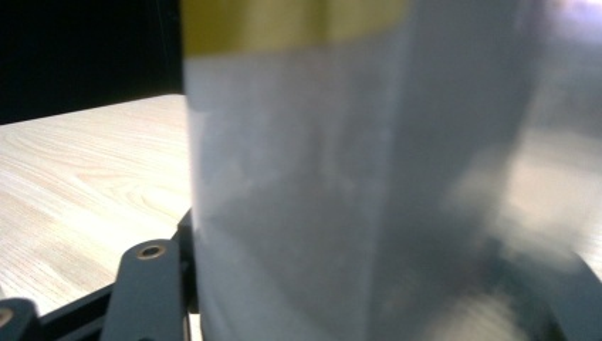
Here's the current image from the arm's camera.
i need the depth for the point at (23, 215)
Use a full sentence.
The distance from the camera to the point at (23, 215) is 25.3 centimetres.
So how far away from us is the point at (36, 142) in this picture? Use a full sentence.
In camera coordinates, the point at (36, 142) has a depth of 39.7 centimetres.
Quick one: depth of the point at (175, 213)? Use a full sentence.
The range from the camera to the point at (175, 213) is 25.7 centimetres.
